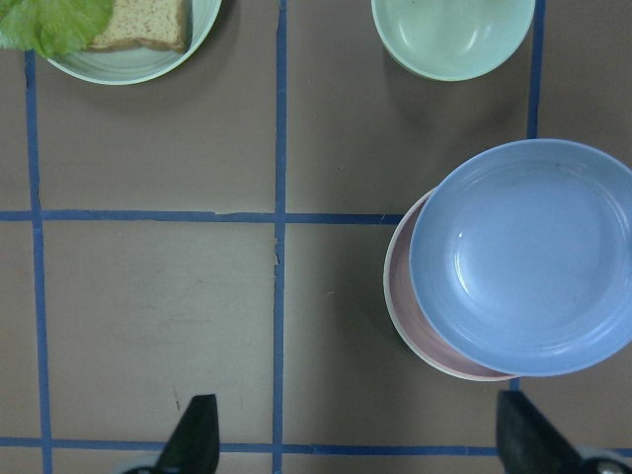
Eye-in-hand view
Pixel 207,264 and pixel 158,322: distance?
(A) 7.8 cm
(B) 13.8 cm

A

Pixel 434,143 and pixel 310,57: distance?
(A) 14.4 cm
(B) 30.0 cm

A

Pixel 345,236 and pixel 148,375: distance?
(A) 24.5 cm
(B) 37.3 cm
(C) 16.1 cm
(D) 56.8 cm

A

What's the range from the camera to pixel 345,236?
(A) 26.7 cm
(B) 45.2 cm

B

